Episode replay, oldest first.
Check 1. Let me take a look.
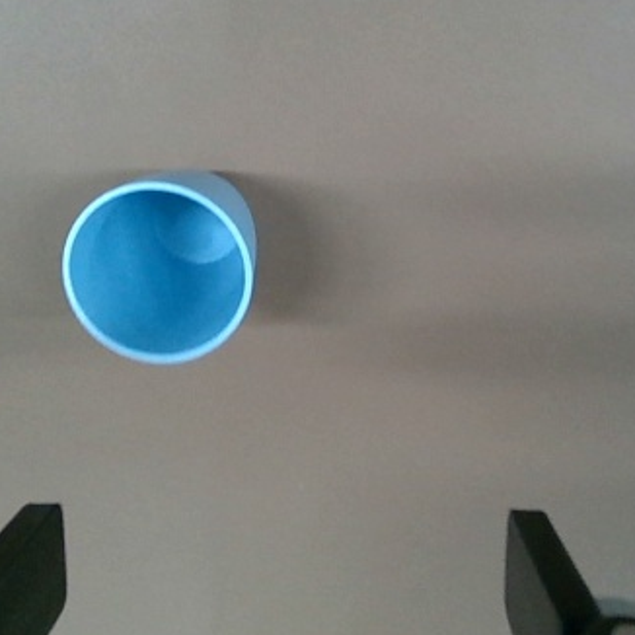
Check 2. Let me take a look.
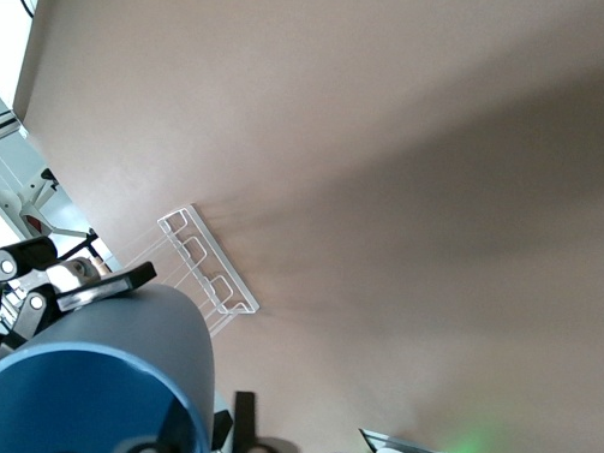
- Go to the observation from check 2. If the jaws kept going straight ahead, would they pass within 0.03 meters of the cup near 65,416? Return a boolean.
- False
